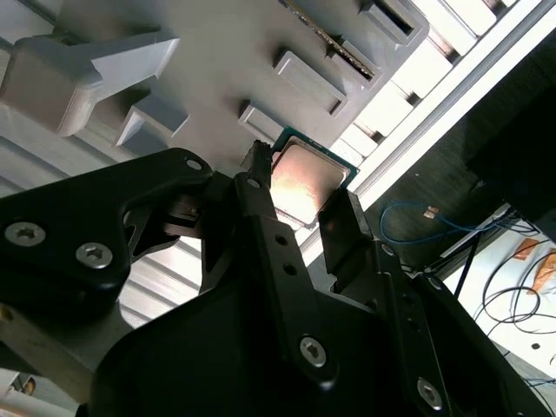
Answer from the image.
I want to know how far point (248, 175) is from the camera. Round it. 12 cm
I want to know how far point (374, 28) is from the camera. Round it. 24 cm
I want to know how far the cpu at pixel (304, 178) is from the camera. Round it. 15 cm
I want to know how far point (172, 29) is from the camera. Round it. 24 cm
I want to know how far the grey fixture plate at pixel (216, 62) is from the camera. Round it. 25 cm
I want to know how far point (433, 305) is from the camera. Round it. 11 cm
